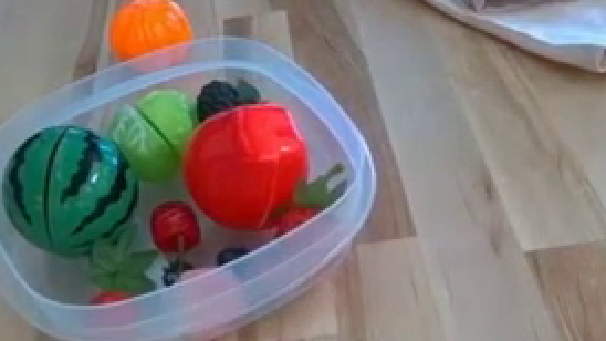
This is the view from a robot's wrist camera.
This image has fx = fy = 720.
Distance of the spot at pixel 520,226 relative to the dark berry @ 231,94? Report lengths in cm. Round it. It's about 15 cm.
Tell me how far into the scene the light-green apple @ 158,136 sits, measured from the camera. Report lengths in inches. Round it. Roughly 13 in.
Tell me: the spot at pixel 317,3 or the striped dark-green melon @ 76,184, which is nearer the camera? The striped dark-green melon @ 76,184.
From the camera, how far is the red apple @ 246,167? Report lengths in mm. 305 mm from the camera.
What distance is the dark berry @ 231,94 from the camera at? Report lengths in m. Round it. 0.34 m or so.
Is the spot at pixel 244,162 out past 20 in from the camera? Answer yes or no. No.
